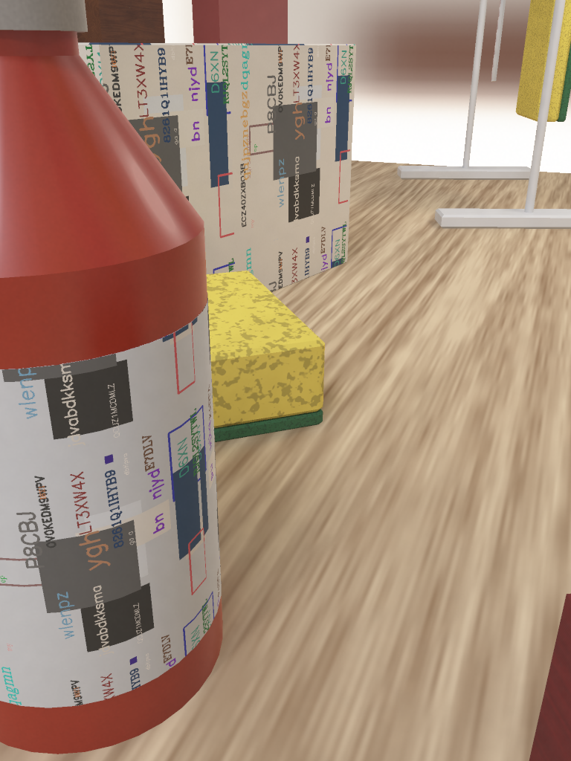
Can you estimate how far the spot at pixel x=227, y=613 is from the spot at pixel x=551, y=204?
A: 4054 millimeters
B: 639 millimeters
C: 1183 millimeters
D: 2190 millimeters
B
If you measured straight from the spot at pixel x=122, y=351 to the spot at pixel x=204, y=666 with a ruler, what would you get?
A: 48 millimeters
B: 92 millimeters
B
Need to know the nearer one: the spot at pixel x=133, y=629 or the spot at pixel x=527, y=56.
A: the spot at pixel x=133, y=629
B: the spot at pixel x=527, y=56
A
Which one's further back, the spot at pixel x=122, y=351 or the spot at pixel x=551, y=204?
A: the spot at pixel x=551, y=204
B: the spot at pixel x=122, y=351
A
